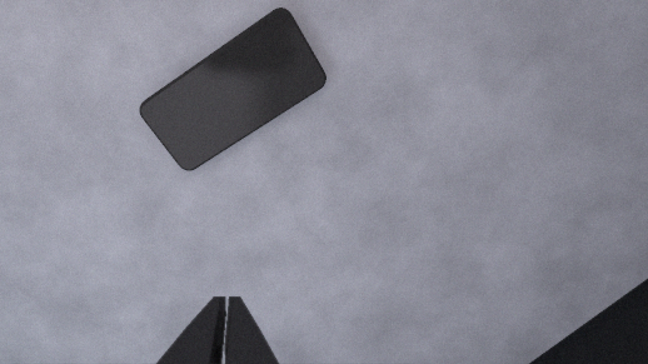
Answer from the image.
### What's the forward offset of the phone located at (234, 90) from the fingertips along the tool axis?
~0.256 m

